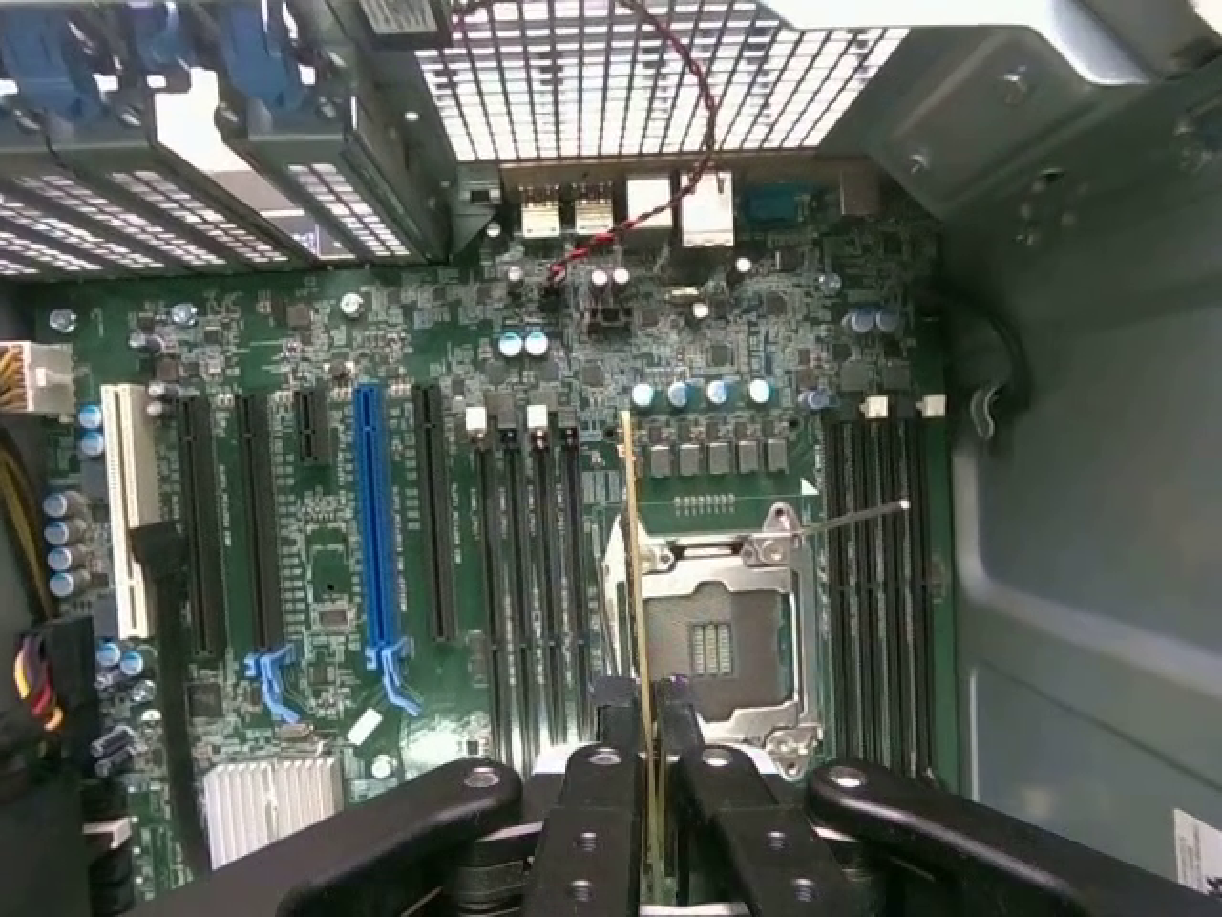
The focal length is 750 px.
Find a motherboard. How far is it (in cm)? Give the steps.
Position in the image: (384, 457)
Opposite edges: (59, 597), (945, 486)
Apparent size = sqrt((945 - 59)^2 + (597 - 486)^2) = 893 px
Physical size ≈ 31.5 cm
Distance from the camera = focal length * physical size / apparent size = 750 * 31.5 / 893 = 26.5 cm
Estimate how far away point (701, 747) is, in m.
0.118
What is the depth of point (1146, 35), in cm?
13.3
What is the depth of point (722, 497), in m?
0.271
